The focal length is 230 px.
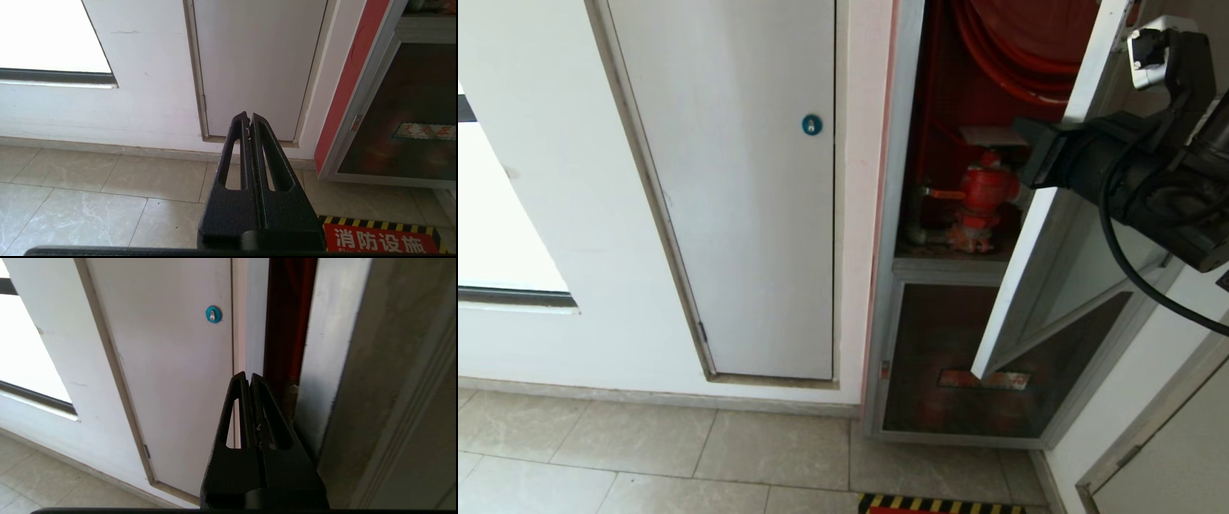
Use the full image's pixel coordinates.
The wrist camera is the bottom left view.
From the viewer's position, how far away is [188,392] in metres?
0.896

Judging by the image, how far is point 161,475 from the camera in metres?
1.319

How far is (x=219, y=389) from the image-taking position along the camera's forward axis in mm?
829

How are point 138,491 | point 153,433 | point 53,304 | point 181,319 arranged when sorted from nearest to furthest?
point 181,319 → point 53,304 → point 153,433 → point 138,491

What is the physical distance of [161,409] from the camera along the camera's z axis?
1012 millimetres

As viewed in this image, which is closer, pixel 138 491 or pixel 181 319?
pixel 181 319

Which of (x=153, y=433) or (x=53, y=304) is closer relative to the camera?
(x=53, y=304)

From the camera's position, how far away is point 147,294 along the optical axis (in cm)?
74.6

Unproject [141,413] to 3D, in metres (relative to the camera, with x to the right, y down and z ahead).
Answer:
(-0.423, 0.127, 1.089)

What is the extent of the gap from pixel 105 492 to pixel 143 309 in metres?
1.339

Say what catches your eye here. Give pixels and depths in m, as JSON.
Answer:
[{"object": "door", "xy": [178, 362], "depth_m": 0.839}]

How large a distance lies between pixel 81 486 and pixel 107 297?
1384mm

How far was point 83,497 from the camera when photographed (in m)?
1.500

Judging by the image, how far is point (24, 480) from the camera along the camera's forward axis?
5.343ft

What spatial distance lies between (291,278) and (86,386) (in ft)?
3.504

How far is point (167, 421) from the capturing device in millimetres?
1041

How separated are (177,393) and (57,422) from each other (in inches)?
41.76

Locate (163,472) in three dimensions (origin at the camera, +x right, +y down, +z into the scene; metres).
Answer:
(-0.376, 0.486, 1.297)
